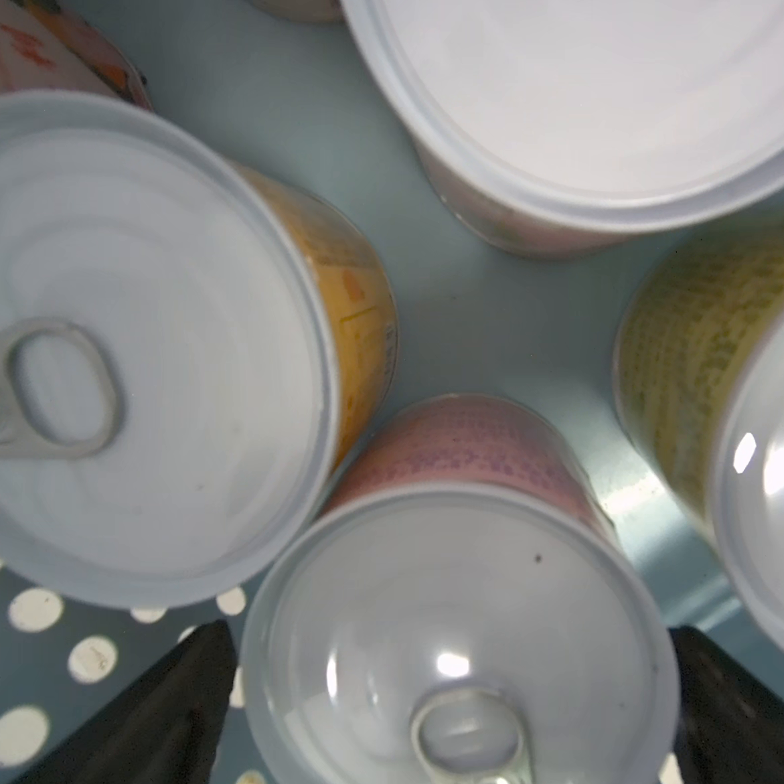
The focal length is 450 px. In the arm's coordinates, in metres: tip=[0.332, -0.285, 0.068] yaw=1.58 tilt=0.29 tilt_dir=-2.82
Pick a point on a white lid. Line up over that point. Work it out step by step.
White lid: pixel (62, 210)
Where the gripper would land: (451, 651)
Offset right in the picture ~ -0.054 m
Offset up in the picture ~ 0.081 m
Picture right, in the arm's axes = (cos(yaw), sin(yaw)) = (cos(1.58), sin(1.58)) = (-0.009, 1.000)
Picture up, in the arm's axes = (-sin(yaw), cos(yaw)) = (-1.000, -0.009)
Move = offset right * picture right + offset up * picture up = -0.054 * (-0.009, 1.000) + 0.081 * (-1.000, -0.009) = (-0.081, -0.055) m
Goal = tip + move = (0.332, -0.285) + (-0.081, -0.055) = (0.251, -0.340) m
Distance to move = sqrt((-0.081)**2 + (-0.055)**2) = 0.098 m
Lined up to begin with (within 0.02 m)? 0.098 >= 0.02, so no
